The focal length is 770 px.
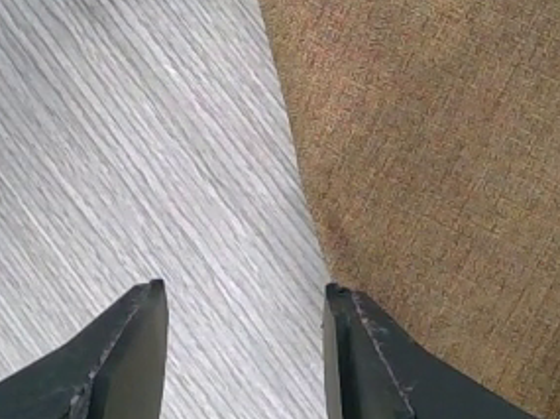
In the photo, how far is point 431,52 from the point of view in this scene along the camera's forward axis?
0.212m

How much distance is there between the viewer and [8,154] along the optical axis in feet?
0.811

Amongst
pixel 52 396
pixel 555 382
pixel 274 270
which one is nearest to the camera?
pixel 52 396

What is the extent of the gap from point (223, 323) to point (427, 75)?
0.307 feet

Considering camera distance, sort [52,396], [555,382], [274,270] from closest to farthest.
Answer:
[52,396], [555,382], [274,270]

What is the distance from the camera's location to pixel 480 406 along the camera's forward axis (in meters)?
0.088

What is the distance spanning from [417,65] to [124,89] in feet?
0.290

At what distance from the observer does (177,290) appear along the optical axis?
0.235 meters

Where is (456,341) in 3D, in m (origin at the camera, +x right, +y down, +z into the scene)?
(0.049, 0.037, 0.214)

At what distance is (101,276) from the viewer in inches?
9.50

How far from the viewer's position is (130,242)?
0.782 feet

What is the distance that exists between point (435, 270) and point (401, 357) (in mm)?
114

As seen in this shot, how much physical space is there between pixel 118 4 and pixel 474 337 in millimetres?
144

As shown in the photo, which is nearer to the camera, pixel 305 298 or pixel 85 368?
pixel 85 368

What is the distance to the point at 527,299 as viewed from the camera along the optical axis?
0.209 meters

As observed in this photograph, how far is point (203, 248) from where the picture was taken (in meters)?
0.232

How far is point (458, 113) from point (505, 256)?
4.1 centimetres

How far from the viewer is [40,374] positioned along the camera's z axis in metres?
0.096

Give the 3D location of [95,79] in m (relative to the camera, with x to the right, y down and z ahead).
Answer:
(-0.057, -0.040, 0.238)

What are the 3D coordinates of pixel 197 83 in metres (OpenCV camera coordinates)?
(-0.025, -0.037, 0.230)

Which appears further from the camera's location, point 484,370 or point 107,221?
point 107,221

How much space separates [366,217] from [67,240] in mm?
96

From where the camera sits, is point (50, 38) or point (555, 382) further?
point (50, 38)
